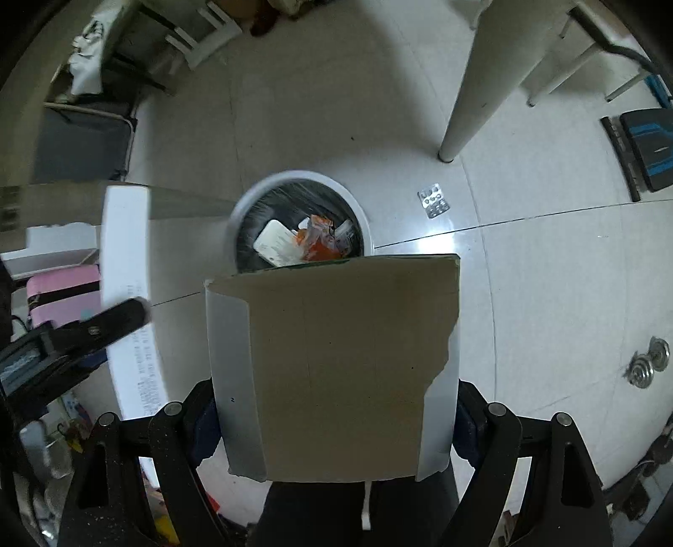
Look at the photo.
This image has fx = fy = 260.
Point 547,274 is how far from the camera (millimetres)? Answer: 525
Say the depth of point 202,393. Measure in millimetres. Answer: 83
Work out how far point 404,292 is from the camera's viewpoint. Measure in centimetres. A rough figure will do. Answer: 8
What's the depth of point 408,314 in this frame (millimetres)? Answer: 78
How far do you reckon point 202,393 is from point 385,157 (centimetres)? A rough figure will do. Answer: 65
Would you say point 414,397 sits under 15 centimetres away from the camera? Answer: yes
